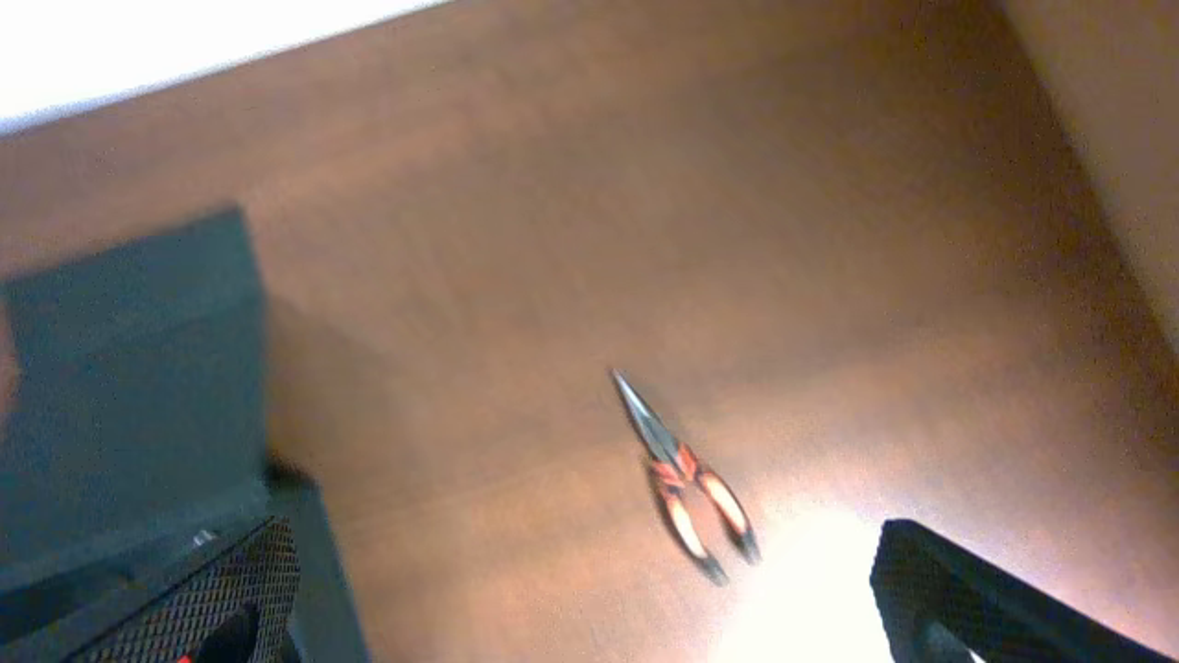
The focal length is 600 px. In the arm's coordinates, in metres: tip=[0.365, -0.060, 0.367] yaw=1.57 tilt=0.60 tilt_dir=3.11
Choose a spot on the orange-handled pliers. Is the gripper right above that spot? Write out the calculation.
Orange-handled pliers: at (677, 468)
Where the gripper would land: (576, 458)
Offset right in the picture ~ 0.080 m
Offset up in the picture ~ -0.008 m
Picture right, in the arm's axes = (cos(yaw), sin(yaw)) = (cos(1.57), sin(1.57)) = (0.001, 1.000)
Picture up, in the arm's axes = (-sin(yaw), cos(yaw)) = (-1.000, 0.001)
Move = offset right * picture right + offset up * picture up = 0.080 * (0.001, 1.000) + (-0.008) * (-1.000, 0.001) = (0.008, 0.080) m
Target = tip + move = (0.365, -0.060) + (0.008, 0.080) = (0.373, 0.020) m
Distance to move = sqrt(0.008**2 + 0.080**2) = 0.080 m
Lined up (within 0.02 m)? 0.080 >= 0.02, so no
